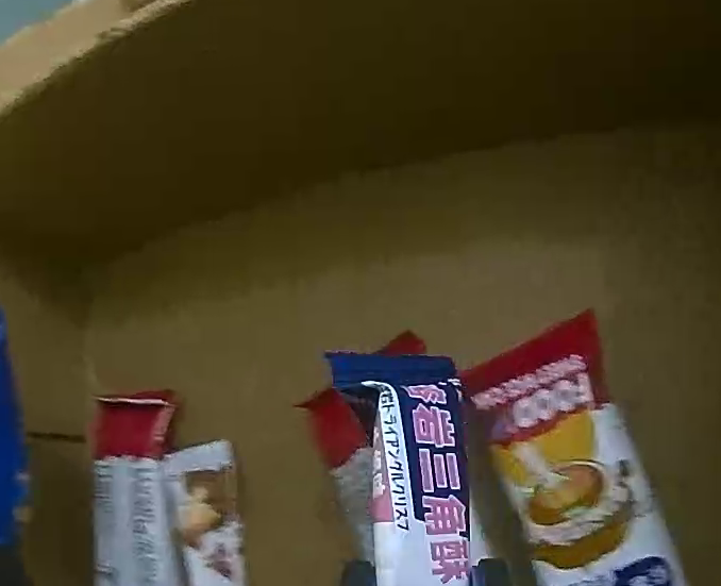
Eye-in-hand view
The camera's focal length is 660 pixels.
Which is further off, point column 474, row 413 or point column 424, row 291?
=> point column 424, row 291
Estimate how far from the lens point column 230, row 370 is. (Unit: inches)
=> 8.9
Tell me how far into the scene point column 180, row 411 sits, measured from the camera. (Unit: inches)
=> 9.2
Can you tell if point column 183, row 178 is closer to the camera than point column 512, row 324? (yes/no)
=> no
